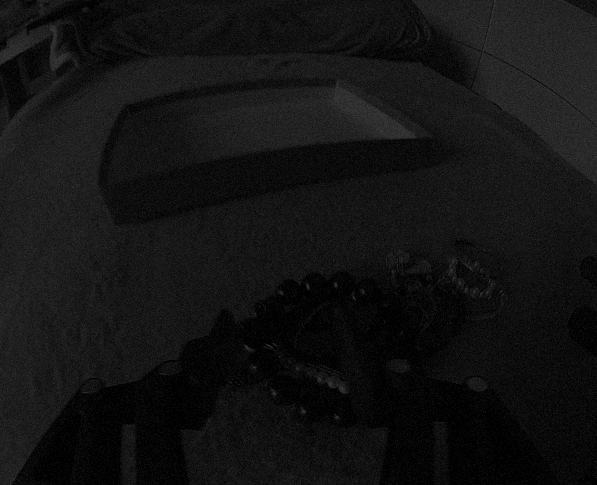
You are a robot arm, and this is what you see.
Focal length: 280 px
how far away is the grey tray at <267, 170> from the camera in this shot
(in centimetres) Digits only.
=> 18.8
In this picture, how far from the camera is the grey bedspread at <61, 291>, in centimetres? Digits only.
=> 12.7
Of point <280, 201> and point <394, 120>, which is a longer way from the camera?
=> point <394, 120>
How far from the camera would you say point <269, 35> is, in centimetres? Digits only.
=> 71.1
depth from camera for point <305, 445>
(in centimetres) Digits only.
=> 9.6
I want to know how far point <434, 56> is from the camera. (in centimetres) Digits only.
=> 130.0
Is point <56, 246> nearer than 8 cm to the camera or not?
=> No
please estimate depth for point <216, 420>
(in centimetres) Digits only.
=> 9.9
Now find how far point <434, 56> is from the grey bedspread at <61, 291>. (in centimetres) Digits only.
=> 196.7
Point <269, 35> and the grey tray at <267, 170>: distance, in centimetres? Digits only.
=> 81.7
